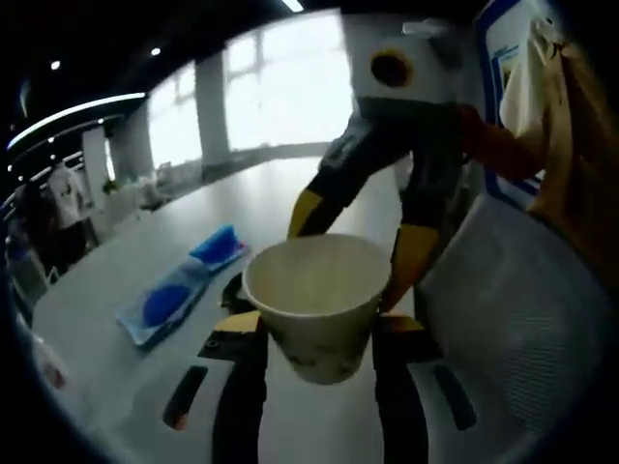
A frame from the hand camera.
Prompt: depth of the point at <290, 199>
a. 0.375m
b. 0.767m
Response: b

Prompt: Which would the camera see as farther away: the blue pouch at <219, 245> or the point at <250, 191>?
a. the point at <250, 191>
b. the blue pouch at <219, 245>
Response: a

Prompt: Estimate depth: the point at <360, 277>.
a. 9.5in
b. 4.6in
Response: b

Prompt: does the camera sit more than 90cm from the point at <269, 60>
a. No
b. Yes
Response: b

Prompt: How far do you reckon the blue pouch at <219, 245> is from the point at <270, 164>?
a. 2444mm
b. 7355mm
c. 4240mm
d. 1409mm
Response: d

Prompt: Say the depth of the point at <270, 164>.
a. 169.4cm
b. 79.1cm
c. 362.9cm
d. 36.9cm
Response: a

